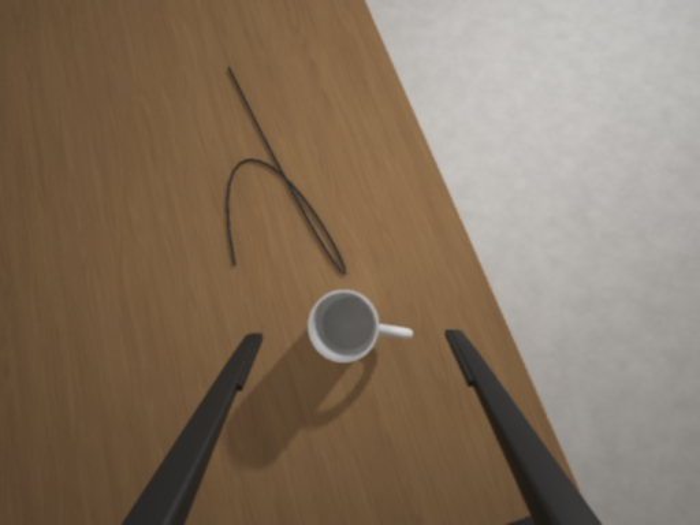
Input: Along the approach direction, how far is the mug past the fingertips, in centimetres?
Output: 14.3 cm
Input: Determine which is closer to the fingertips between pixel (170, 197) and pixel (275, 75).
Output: pixel (170, 197)
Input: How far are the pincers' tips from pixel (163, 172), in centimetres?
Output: 38.7 cm
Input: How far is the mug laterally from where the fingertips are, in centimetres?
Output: left: 0.4 cm
